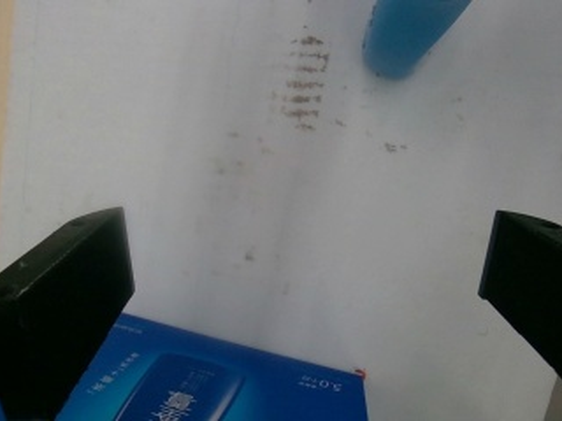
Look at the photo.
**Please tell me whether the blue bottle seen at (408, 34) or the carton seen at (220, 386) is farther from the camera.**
The carton

